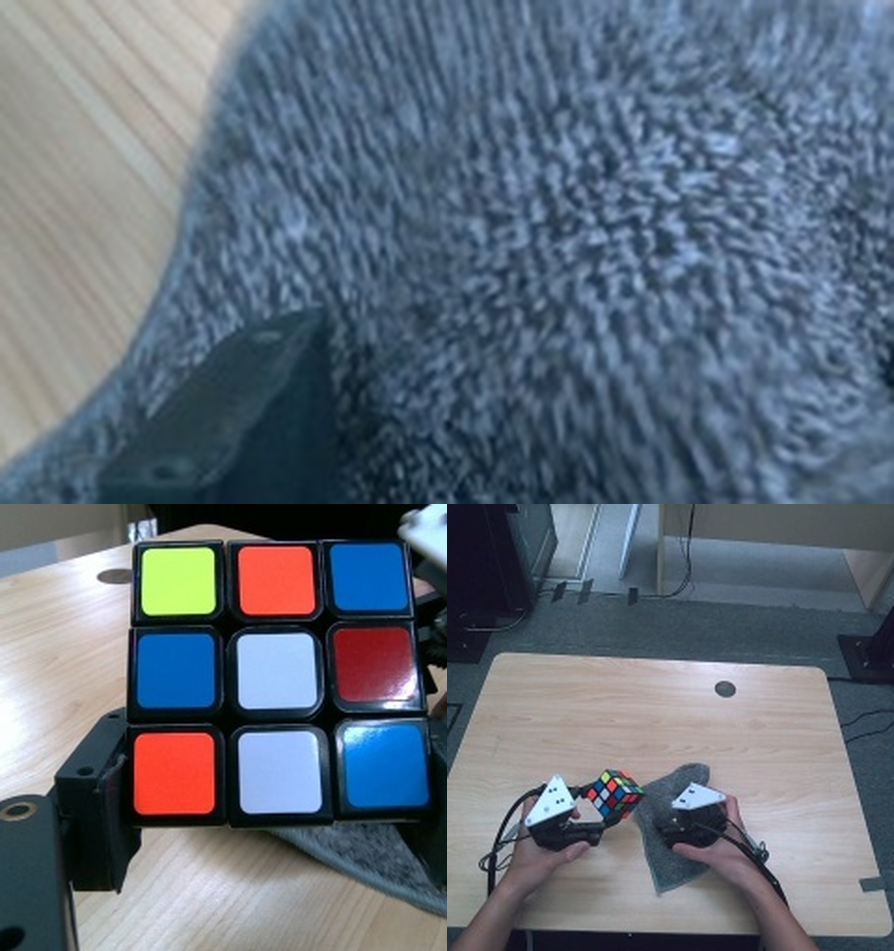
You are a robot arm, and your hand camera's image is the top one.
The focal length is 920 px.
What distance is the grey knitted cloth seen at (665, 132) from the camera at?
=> approximately 9.6cm
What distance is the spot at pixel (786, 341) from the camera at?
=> approximately 7.9cm
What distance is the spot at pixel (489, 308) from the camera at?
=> approximately 8.8cm
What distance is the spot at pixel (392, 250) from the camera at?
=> approximately 10.0cm
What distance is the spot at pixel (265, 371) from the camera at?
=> approximately 8.1cm
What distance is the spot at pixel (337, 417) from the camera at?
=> approximately 9.1cm
